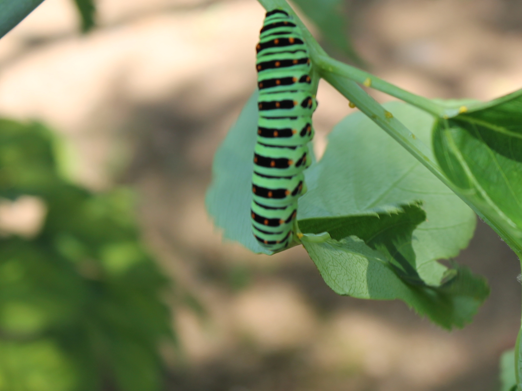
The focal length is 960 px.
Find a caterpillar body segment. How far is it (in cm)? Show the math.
Location: (281, 129)
Opposite edges: (276, 249), (284, 11)
Apparent span = √((284 − 276)² + (249 − 11)²) = 238 px
Real span ≈ 4.0 cm
Depth = focal length × real span / apparent span = 960 × 4.0 / 238 = 16.1 cm
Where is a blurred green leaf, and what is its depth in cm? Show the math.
Location: (387, 284)
Opposite edges: (307, 251), (477, 307)
Apparent span = √((477 − 307)² + (307 − 251)²) = 179 px
Real span ≈ 2.9 cm
Depth = focal length × real span / apparent span = 960 × 2.9 / 179 = 15.6 cm
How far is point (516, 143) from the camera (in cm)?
14.2
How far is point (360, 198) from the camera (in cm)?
18.1
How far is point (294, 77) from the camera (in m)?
0.16
